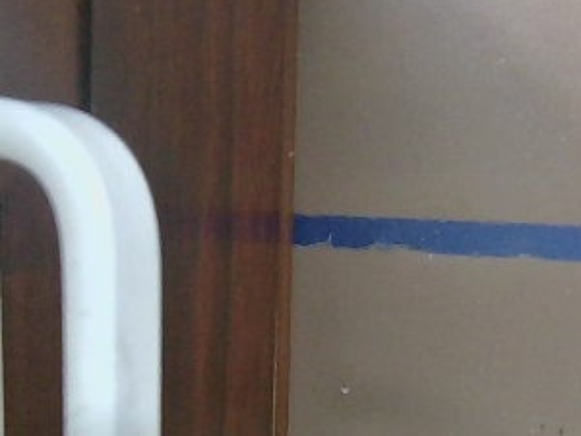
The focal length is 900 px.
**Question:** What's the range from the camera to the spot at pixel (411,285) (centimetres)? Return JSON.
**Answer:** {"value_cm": 26.2}

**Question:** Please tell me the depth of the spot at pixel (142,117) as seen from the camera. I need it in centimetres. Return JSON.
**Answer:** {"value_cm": 18.4}

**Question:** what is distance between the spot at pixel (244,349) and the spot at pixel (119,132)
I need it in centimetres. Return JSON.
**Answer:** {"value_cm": 8.5}

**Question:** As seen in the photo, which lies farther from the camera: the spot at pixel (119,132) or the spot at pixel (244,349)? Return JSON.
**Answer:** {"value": "spot at pixel (244,349)"}

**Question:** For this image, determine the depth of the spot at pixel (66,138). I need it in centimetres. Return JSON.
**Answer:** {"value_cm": 11.2}

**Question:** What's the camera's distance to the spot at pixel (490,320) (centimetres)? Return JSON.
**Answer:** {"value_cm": 25.4}

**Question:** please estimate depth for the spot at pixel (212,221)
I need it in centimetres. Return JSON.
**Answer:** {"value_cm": 21.8}

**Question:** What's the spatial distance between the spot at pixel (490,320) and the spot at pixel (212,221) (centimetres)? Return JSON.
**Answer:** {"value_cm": 8.9}

